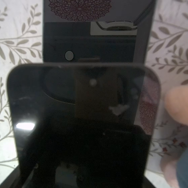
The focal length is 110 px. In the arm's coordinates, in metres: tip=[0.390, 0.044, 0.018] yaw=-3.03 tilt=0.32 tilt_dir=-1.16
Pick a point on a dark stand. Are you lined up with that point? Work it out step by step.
Dark stand: at (95, 40)
Spot straight below the gripper: (76, 156)
Error right in the picture ≈ 0.013 m
Error up in the picture ≈ 0.088 m
Picture right, in the arm's axes = (cos(yaw), sin(yaw)) = (cos(-3.03), sin(-3.03)) = (-0.994, -0.111)
Picture up, in the arm's axes = (-sin(yaw), cos(yaw)) = (0.111, -0.994)
Move = error right × picture right + error up × picture up = 0.013 × (-0.994, -0.111) + 0.088 × (0.111, -0.994) = (-0.003, -0.089) m
New position = tip + move = (0.390, 0.044) + (-0.003, -0.089) = (0.387, -0.045) m
Distance to move = √((-0.003)² + (-0.089)²) = 0.089 m
Lined up (within 0.02 m)? 0.089 ≥ 0.02, so no
